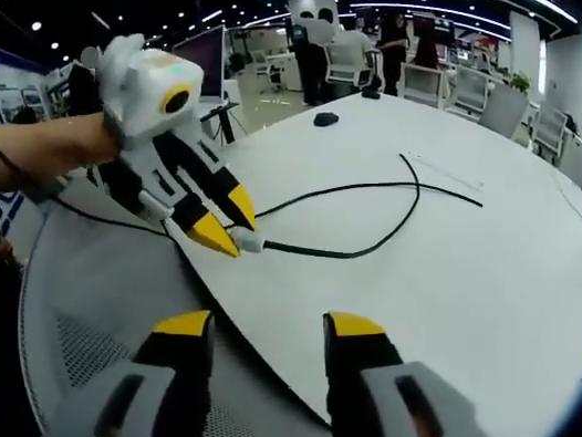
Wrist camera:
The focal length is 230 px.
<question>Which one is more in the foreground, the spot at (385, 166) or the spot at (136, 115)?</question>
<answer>spot at (136, 115)</answer>
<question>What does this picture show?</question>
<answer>In an office, a hand-held gripper with yellow tips holds a pale fitting by a black cable on a white table, with another gripper's fingers at the bottom edge.</answer>
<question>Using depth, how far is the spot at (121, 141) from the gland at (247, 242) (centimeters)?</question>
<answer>13.6</answer>
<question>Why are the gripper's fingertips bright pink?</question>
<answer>They're yellow, not pink.</answer>
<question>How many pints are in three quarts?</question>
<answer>There are six pints in three quarts.</answer>
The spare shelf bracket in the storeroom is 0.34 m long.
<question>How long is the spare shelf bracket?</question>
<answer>The spare shelf bracket is 0.34 m long.</answer>
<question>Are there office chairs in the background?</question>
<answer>Yes, there are several.</answer>
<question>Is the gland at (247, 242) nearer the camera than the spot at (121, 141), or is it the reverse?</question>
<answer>spot at (121, 141)</answer>
